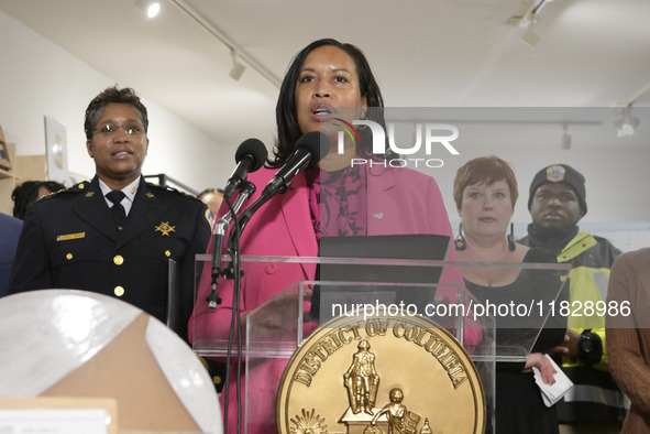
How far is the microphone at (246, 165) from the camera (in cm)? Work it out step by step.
Edge pixels: (266, 149), (224, 197)
Actual span across the view ≈ 10.5 cm
Apparent span = √((266 − 224)² + (197 − 149)²) = 64 px
Focal length ≈ 1560 px
Distance = focal length × actual span / apparent span = 1560 × 10.5 / 64 = 255.9 cm
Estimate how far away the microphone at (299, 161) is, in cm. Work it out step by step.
Edge pixels: (262, 194), (324, 135)
Actual span across the view ≈ 14.0 cm
Apparent span = √((324 − 262)² + (194 − 135)²) = 86 px
Distance = focal length × actual span / apparent span = 1560 × 14.0 / 86 = 254.0 cm
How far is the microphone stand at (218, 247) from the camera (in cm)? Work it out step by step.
Edge pixels: (247, 181), (208, 307)
Actual span across the view ≈ 19.9 cm
Apparent span = √((247 − 208)² + (307 − 181)²) = 132 px
Distance = focal length × actual span / apparent span = 1560 × 19.9 / 132 = 235.2 cm
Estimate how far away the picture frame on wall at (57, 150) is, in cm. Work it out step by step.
Edge pixels: (54, 119), (57, 181)
Actual span across the view ≈ 31.3 cm
Apparent span = √((57 − 54)² + (181 − 119)²) = 62 px
Distance = focal length × actual span / apparent span = 1560 × 31.3 / 62 = 787.5 cm
